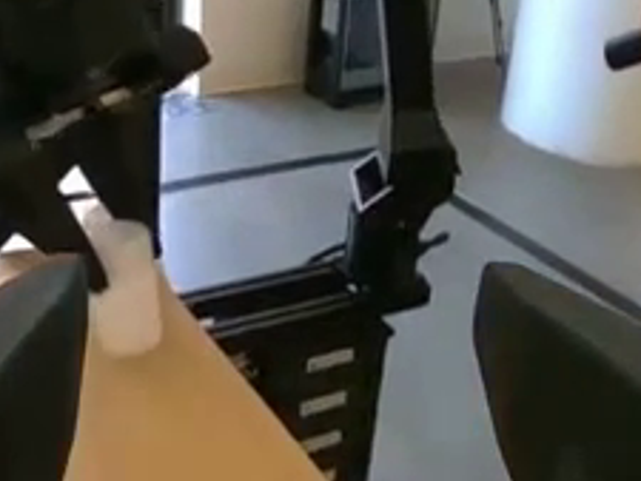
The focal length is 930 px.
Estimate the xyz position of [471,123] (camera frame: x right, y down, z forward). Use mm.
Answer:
(585, -471, 3739)

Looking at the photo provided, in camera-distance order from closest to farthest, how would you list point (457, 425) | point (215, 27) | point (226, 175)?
1. point (457, 425)
2. point (226, 175)
3. point (215, 27)

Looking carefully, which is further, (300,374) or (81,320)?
(300,374)

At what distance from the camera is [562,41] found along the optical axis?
10.991 ft

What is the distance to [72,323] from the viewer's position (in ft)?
0.31

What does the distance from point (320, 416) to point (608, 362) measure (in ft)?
2.51

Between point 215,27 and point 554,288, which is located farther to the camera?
point 215,27

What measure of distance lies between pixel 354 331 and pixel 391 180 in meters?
0.14

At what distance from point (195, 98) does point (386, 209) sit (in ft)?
10.18

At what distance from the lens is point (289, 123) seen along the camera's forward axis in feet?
11.86

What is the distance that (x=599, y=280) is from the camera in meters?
2.69

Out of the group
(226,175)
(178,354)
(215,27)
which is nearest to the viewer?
(178,354)

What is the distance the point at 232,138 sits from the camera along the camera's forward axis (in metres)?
3.44

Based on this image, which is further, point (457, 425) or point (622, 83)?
point (622, 83)

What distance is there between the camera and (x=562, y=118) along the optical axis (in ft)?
11.34

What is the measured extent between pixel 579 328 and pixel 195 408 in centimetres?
39.3

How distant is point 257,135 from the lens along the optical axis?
349.5 cm

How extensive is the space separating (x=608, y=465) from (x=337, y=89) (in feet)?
12.48

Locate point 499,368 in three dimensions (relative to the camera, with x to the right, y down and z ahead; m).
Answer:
(0.019, 0.013, 0.103)

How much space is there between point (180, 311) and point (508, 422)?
17.68 inches

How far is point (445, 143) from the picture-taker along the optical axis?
2.573 ft

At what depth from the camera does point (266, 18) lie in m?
3.74

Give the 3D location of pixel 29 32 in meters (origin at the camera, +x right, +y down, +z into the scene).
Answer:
(-0.129, -0.092, 0.389)
